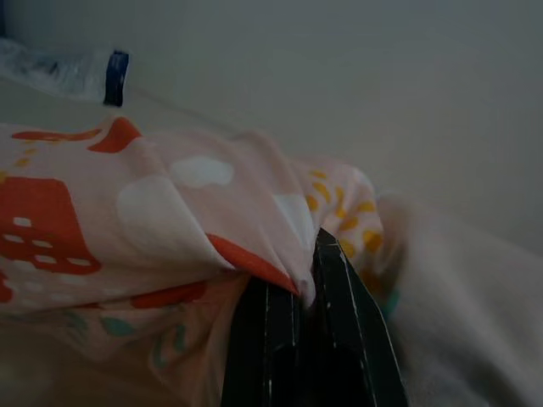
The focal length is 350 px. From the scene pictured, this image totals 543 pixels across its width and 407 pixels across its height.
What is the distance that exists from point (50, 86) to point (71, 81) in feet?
0.14

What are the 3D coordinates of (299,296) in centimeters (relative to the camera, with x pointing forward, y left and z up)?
(7.3, -0.5, -2.0)

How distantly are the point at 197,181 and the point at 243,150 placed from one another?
2.4 cm

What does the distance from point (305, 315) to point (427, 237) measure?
0.05 meters

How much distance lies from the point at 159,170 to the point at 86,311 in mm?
49

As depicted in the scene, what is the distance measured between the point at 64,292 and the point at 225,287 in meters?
0.05

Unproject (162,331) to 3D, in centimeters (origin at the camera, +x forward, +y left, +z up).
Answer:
(10.0, 3.2, -3.7)

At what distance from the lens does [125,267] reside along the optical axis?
0.09 m

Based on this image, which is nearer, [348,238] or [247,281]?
[247,281]

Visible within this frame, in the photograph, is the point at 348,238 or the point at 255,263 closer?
the point at 255,263

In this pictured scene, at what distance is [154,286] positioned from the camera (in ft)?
0.29

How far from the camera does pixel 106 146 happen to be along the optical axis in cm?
9.8

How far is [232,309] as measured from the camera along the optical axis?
0.262 feet

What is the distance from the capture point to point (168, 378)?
103 mm

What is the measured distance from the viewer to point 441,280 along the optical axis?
91 millimetres

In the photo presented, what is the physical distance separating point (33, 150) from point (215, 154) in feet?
0.17

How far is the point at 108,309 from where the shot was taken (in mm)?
97

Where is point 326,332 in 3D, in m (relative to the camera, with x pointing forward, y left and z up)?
(0.067, -0.010, -0.025)

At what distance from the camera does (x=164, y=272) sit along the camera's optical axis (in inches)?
3.26

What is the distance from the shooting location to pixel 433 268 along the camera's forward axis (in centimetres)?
9.5
